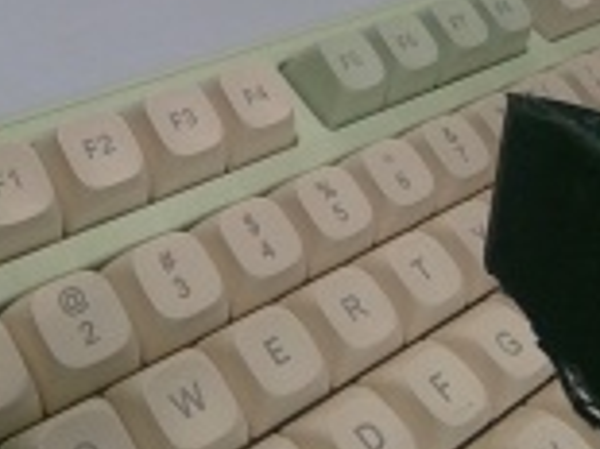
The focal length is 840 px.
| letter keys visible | yes |
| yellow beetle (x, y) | yellow beetle not found |
